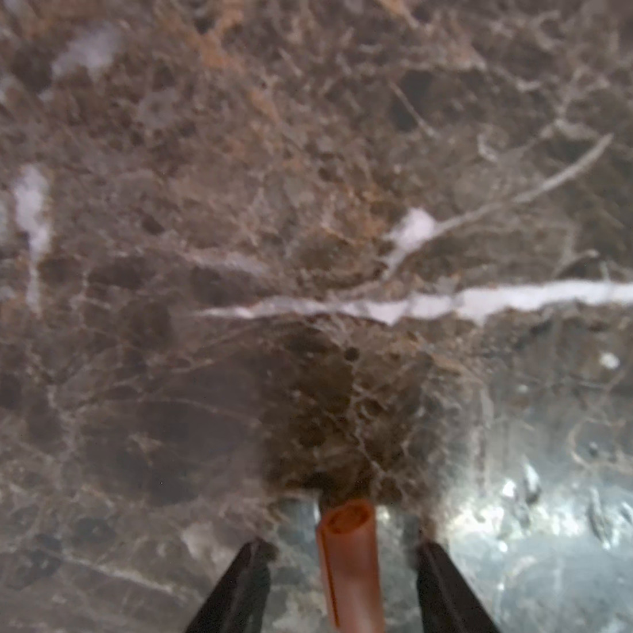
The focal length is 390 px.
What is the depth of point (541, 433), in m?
0.086
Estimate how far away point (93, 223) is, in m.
0.079
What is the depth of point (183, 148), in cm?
7.5
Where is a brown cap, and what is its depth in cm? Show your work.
Location: (352, 591)
Edge pixels: (327, 591), (380, 586)
Size in pixels = sqrt((380 - 327)^2 + (591 - 586)^2) = 53 px
Physical size: about 1.3 cm
Depth = focal length * physical size / size in pixels = 390 * 1.3 / 53 = 9.6 cm
